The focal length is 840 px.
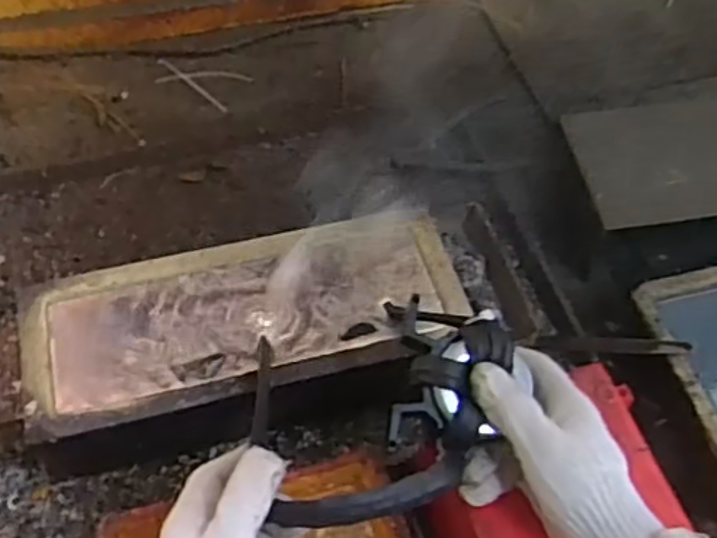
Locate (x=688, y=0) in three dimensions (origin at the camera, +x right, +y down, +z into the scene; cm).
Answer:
(43.7, -35.5, 110.9)

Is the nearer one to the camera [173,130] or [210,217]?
[210,217]

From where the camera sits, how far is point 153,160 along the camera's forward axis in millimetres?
874

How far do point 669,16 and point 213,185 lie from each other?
65.4 cm

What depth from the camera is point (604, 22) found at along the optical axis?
1.08 meters

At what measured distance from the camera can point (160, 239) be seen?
0.80 meters

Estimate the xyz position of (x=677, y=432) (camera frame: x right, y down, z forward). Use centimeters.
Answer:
(26.6, 13.7, 69.9)

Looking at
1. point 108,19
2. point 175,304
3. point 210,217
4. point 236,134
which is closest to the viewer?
point 175,304

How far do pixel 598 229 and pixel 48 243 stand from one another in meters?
0.52

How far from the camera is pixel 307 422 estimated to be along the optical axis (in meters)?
0.69

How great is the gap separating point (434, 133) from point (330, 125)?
0.12 m

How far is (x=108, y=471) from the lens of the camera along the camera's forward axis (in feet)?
2.17

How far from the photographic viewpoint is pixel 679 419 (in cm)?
69.1

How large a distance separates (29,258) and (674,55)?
2.641ft

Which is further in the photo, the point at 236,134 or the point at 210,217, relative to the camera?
the point at 236,134

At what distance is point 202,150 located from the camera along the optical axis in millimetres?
891

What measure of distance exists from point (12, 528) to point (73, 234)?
29.1 cm

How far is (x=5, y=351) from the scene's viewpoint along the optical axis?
0.64 metres

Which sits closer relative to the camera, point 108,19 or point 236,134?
point 236,134

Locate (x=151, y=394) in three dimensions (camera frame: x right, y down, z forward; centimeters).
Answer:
(-15.2, 9.2, 61.3)

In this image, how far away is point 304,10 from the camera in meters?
1.05

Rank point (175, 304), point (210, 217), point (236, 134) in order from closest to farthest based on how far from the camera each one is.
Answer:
point (175, 304)
point (210, 217)
point (236, 134)

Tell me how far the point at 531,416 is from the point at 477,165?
16.60 inches
